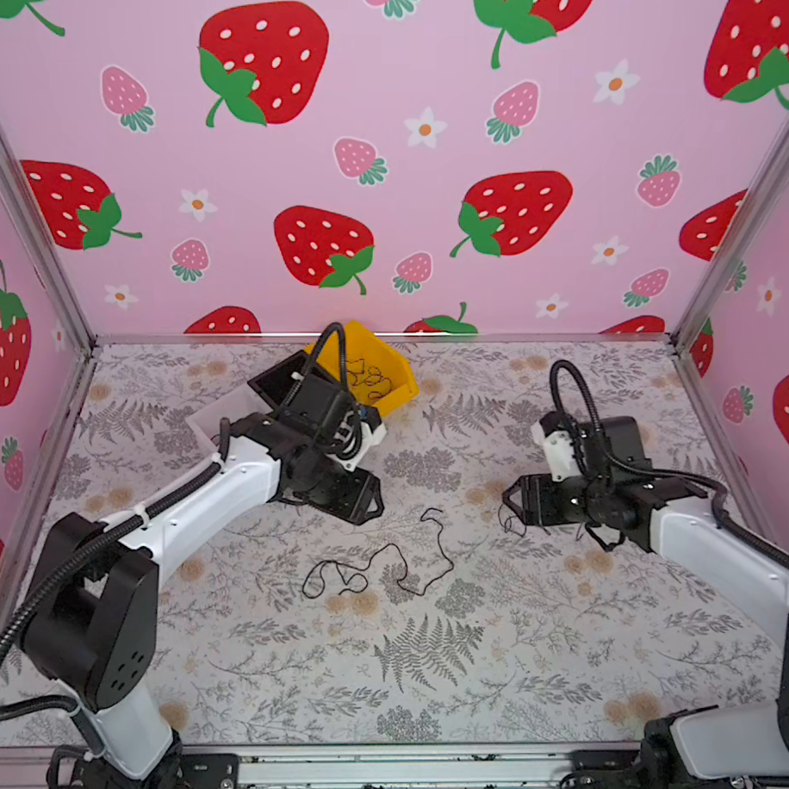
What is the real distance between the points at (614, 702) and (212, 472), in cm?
62.5
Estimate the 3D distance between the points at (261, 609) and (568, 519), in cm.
44.3
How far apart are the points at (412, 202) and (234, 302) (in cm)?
39.7
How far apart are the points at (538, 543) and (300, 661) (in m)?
0.395
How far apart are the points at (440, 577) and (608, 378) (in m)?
0.528
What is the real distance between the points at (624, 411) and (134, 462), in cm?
86.2
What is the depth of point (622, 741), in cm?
78.7
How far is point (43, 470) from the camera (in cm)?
109.8
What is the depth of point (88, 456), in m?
1.066
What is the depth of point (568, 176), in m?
1.019
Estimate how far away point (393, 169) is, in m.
1.011
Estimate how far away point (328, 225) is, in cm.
108.9
